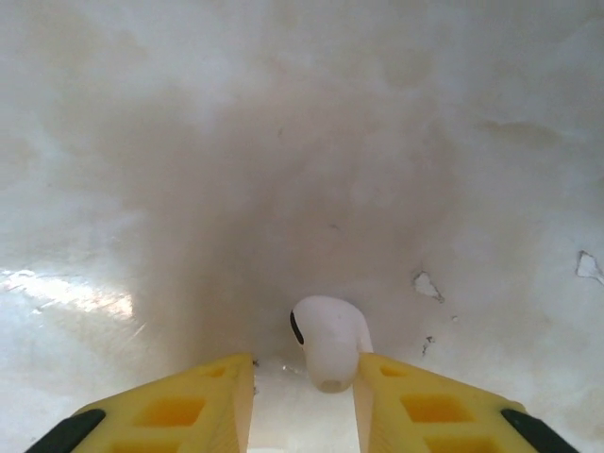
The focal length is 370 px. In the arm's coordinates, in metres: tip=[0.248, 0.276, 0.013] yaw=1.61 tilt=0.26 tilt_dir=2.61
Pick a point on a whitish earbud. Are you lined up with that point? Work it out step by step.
Whitish earbud: at (330, 329)
Spot straight below the gripper: (304, 370)
Gap right in the image ≈ 0.006 m
Gap up in the image ≈ 0.011 m
Image right, in the arm's axes = (cos(yaw), sin(yaw)) = (cos(1.61), sin(1.61)) = (-0.039, 0.999)
Image up, in the arm's axes = (-sin(yaw), cos(yaw)) = (-0.999, -0.039)
Move = gap right × image right + gap up × image up = 0.006 × (-0.039, 0.999) + 0.011 × (-0.999, -0.039) = (-0.011, 0.006) m
Target = tip + move = (0.248, 0.276) + (-0.011, 0.006) = (0.237, 0.282) m
Distance to move = √((-0.011)² + 0.006²) = 0.013 m
Lined up (within 0.02 m)? 0.013 < 0.02, so yes
